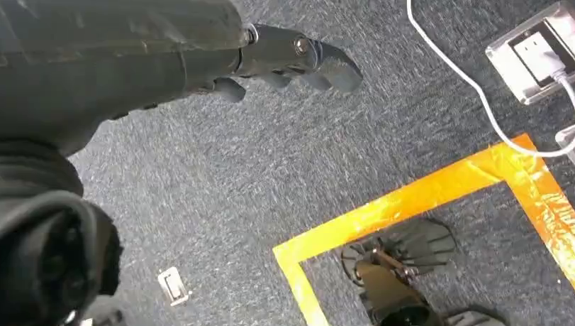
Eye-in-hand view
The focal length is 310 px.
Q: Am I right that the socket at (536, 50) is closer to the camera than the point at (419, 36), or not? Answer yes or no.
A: yes
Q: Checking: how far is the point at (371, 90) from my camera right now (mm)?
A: Estimated at 640 mm.
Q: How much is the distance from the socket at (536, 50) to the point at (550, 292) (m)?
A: About 0.407 m apart.
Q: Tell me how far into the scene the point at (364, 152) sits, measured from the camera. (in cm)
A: Around 65.8 cm.
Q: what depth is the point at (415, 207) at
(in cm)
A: Somewhere near 61.2 cm.
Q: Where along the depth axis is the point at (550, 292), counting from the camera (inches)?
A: It's about 20.0 in away.
